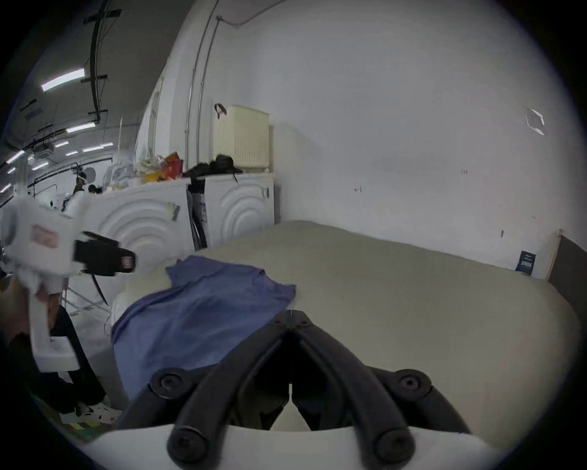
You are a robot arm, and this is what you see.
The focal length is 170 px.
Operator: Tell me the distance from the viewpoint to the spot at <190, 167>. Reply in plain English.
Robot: About 143.2 cm from the camera.
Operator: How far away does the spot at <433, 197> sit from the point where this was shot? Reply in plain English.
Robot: 73.6 cm or so.
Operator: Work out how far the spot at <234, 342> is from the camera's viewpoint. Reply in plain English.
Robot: I'd estimate 30.2 cm.
